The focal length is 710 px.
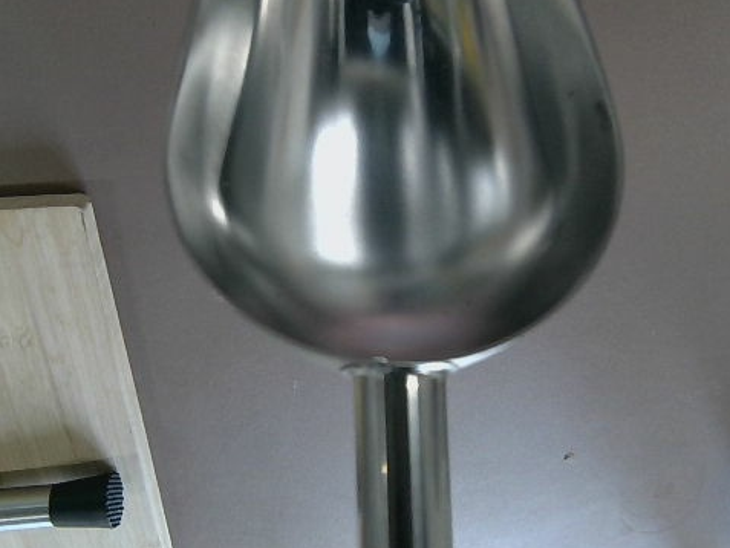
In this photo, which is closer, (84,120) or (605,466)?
(84,120)

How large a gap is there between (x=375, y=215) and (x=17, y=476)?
379 millimetres

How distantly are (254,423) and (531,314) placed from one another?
1.072ft

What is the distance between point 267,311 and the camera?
12.3 cm

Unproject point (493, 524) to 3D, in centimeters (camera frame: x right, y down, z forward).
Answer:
(9.1, 17.8, 49.8)

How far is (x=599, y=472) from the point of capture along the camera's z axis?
1.589 feet

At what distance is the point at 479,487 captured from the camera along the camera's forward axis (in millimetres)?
477

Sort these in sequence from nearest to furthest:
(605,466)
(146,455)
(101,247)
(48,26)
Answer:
(48,26) → (101,247) → (146,455) → (605,466)

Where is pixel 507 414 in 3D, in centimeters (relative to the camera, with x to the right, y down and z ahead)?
(9.0, 8.9, 44.8)

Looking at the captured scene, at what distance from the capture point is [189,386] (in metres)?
0.409

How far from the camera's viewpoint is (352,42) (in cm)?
11.3

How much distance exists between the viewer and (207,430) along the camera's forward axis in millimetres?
426

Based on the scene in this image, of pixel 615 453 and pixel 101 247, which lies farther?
pixel 615 453

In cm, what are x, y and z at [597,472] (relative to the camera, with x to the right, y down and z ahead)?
(15.9, 13.6, 48.4)

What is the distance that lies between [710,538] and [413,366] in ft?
1.721

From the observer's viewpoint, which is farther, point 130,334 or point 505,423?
point 505,423

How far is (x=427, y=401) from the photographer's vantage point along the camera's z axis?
4.35 inches

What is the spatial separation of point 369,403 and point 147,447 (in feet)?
1.140

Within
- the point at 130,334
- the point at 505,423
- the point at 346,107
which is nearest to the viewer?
the point at 346,107

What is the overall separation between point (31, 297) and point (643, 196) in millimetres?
322

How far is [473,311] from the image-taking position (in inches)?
4.70

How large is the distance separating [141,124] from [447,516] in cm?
27.6

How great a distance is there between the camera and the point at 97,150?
0.337 m
